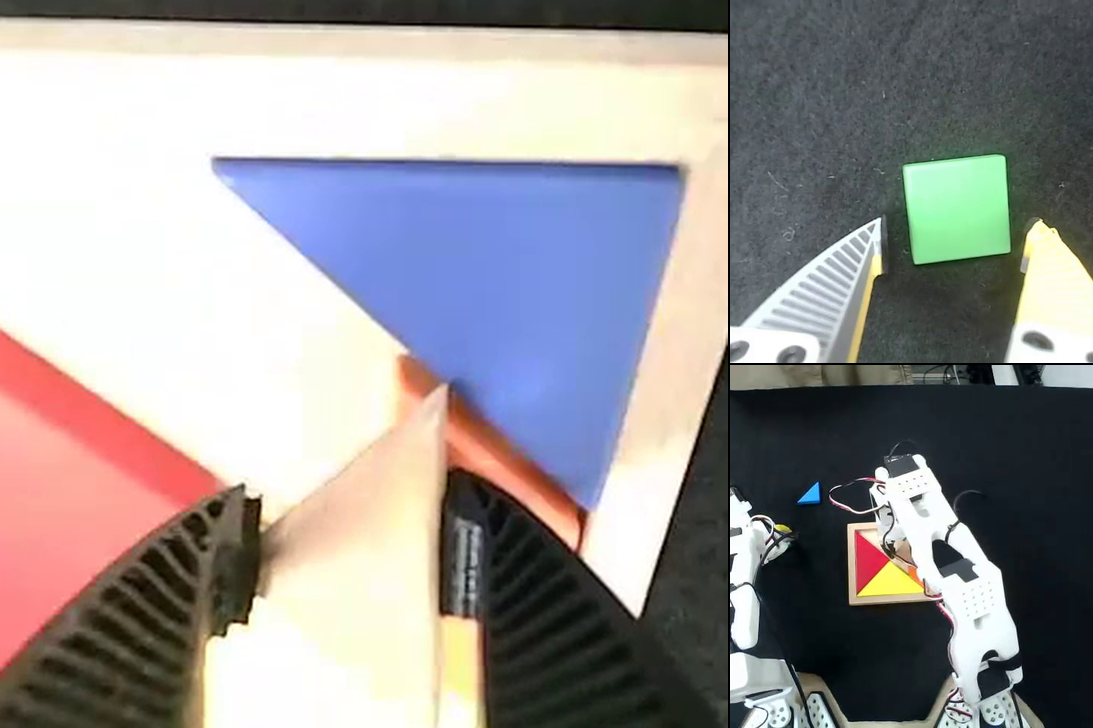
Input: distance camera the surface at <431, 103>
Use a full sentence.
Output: The range from the camera to the surface at <431, 103> is 101 mm.
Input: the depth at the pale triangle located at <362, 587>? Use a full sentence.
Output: The pale triangle located at <362, 587> lies at roughly 125 mm from the camera.
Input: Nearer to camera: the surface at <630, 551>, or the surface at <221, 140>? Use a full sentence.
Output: The surface at <630, 551> and the surface at <221, 140> differ in depth, and the closer of them is the surface at <221, 140>.
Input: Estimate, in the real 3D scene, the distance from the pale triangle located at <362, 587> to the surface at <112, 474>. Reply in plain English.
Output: Straight-line distance, the pale triangle located at <362, 587> to the surface at <112, 474>: 37 mm.
